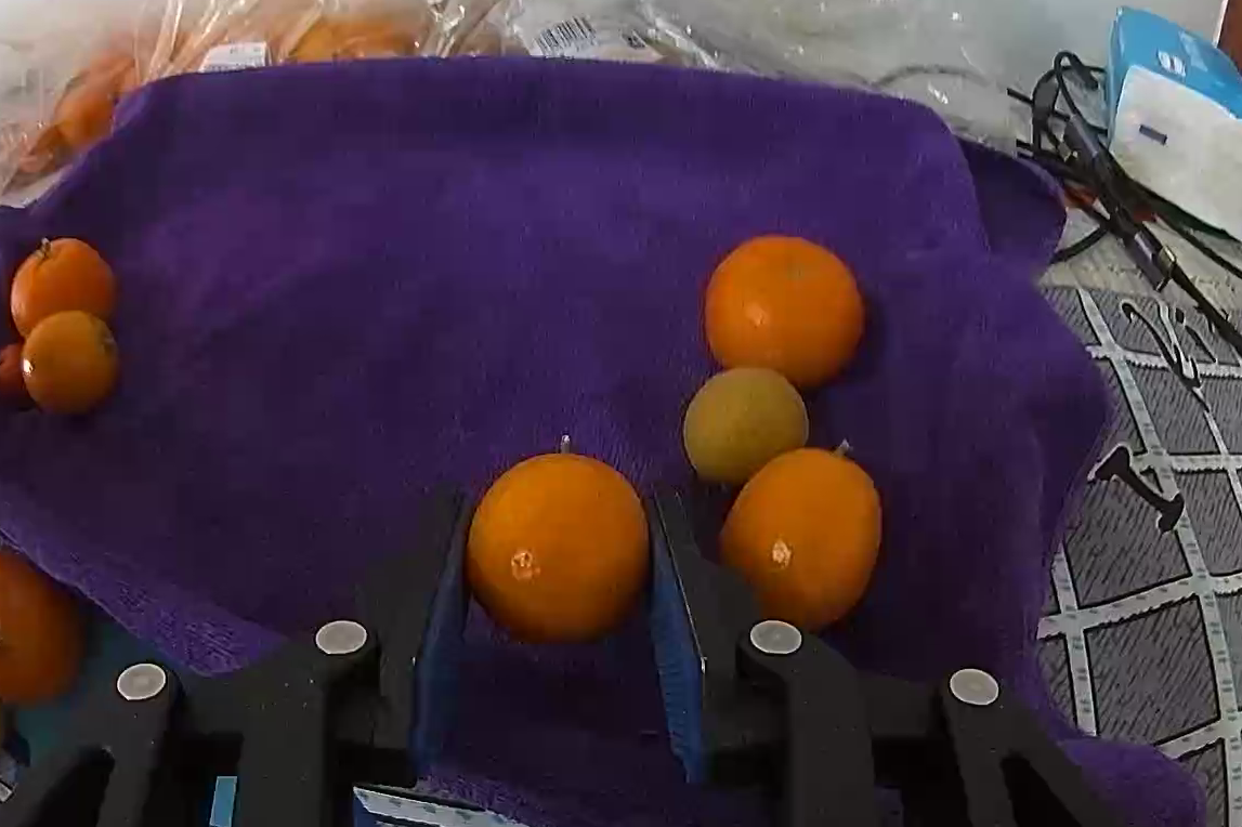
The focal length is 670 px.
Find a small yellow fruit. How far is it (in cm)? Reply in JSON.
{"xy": [746, 418], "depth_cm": 13.3}
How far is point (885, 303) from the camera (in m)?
0.169
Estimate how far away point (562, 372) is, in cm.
16.9
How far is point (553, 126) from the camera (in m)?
0.227
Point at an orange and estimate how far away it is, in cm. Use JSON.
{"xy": [559, 530], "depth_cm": 10.0}
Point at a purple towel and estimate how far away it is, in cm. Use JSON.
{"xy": [396, 276], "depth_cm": 20.0}
